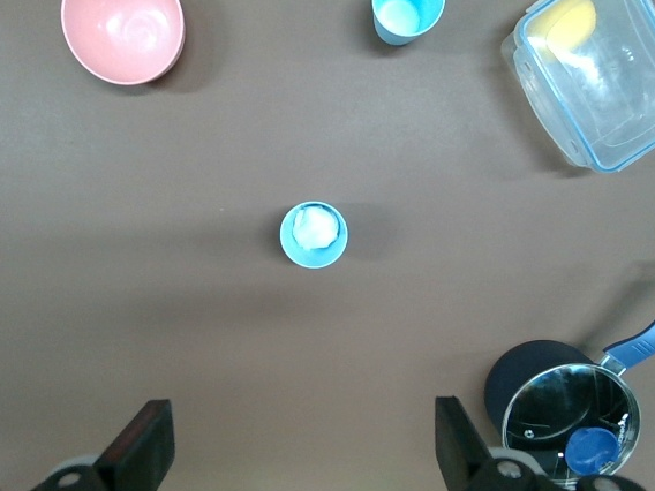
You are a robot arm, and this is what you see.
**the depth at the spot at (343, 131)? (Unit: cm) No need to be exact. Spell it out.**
fifty-six centimetres

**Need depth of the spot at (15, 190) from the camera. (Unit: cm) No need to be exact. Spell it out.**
fifty-eight centimetres

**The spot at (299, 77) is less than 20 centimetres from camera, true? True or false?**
false

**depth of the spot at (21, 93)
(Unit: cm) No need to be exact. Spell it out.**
fifty-six centimetres

